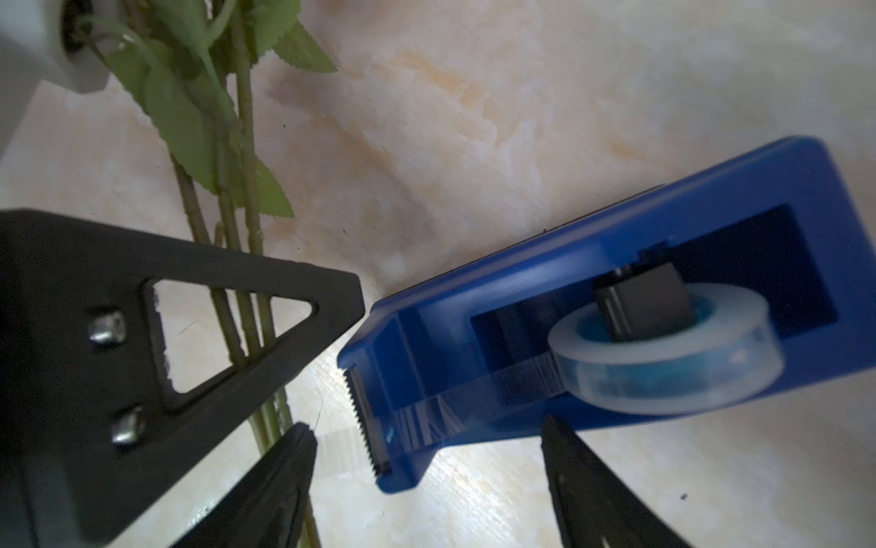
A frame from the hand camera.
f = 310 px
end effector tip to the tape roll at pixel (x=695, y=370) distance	72 mm.
